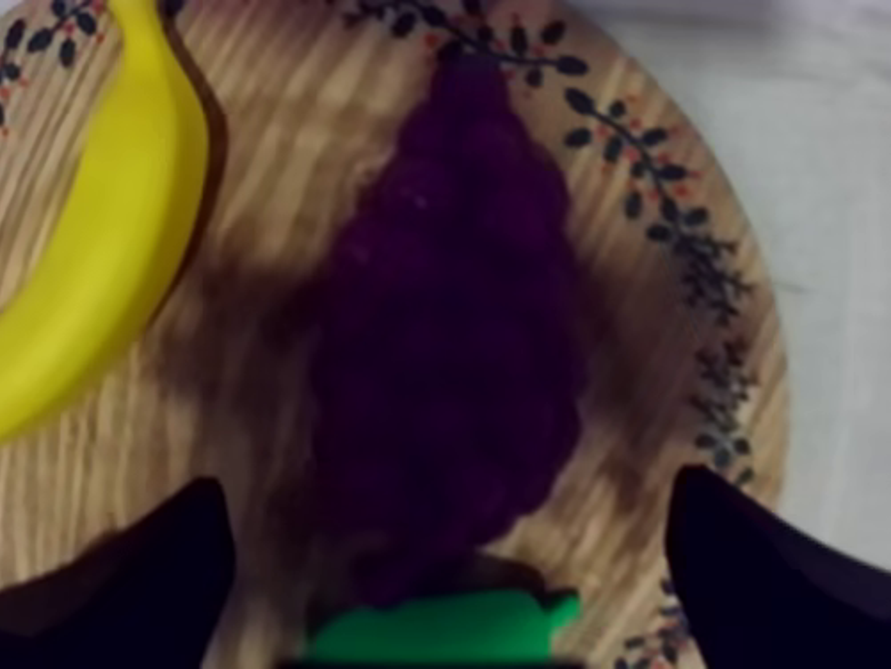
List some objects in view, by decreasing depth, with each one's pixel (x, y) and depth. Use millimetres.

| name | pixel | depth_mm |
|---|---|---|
| green toy vegetable | [491, 627] | 173 |
| purple grape bunch | [447, 362] | 142 |

